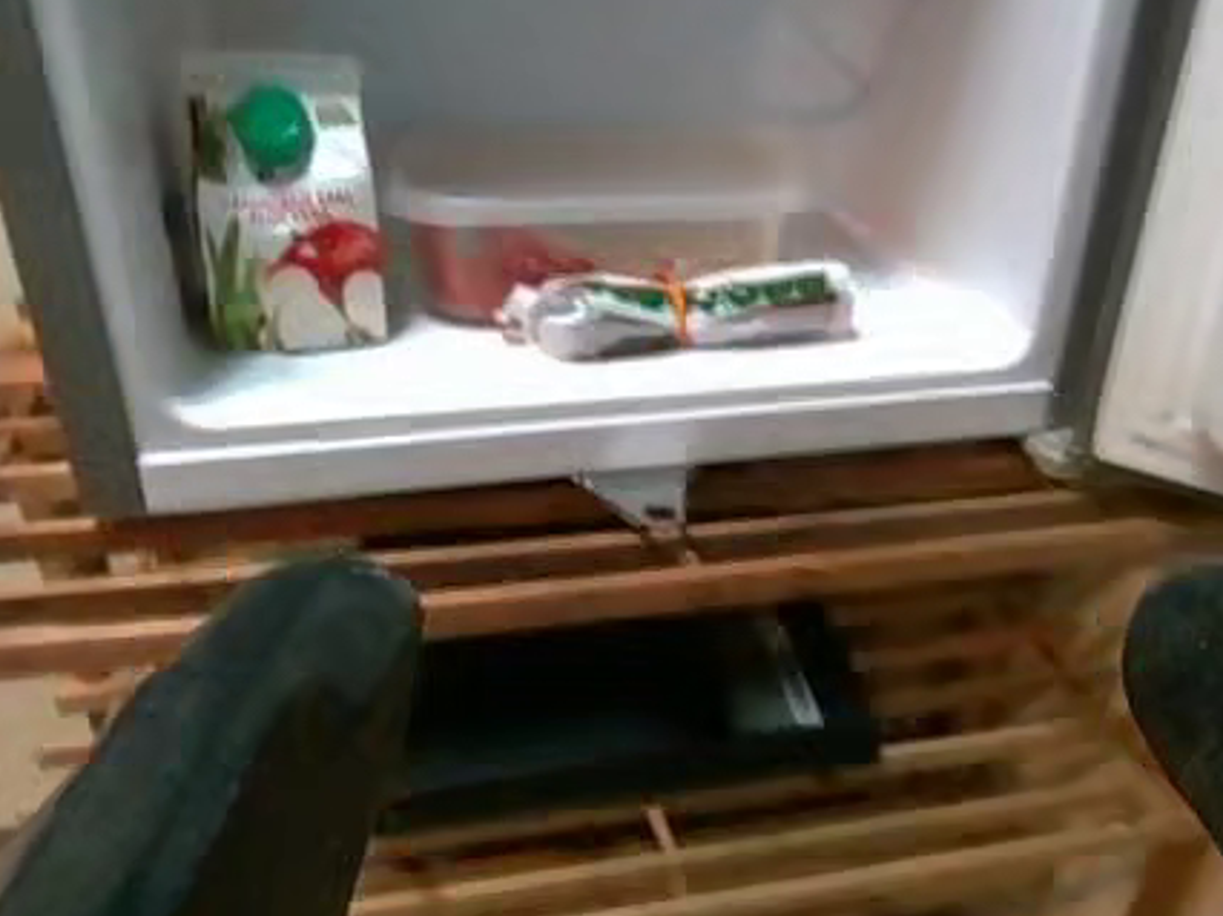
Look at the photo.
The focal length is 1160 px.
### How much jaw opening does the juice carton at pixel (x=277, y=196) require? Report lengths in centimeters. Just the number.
6.7

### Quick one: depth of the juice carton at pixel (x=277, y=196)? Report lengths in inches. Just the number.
17.3

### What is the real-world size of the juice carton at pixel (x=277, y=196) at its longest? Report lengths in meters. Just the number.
0.114

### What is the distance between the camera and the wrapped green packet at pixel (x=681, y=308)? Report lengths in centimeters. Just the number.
48.4

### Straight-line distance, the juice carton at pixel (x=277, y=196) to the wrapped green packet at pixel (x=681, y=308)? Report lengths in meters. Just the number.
0.165

